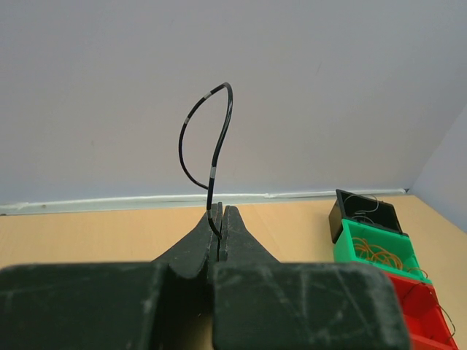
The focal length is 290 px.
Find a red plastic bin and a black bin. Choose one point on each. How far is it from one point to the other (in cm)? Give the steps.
Red plastic bin: pixel (428, 329), depth: about 47.2 cm
Black bin: pixel (346, 203), depth: about 68.2 cm
Difference in the image plane: about 20.2 cm
Depth difference = 68.2 - 47.2 = 21.0 cm
Straight-line distance = sqrt(difference in the image plane^2 + depth difference^2) = sqrt(20.2^2 + 21.0^2) = 29.1 cm
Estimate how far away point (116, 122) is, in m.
0.525
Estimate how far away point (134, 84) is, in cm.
49.8
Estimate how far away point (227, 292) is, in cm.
3.2
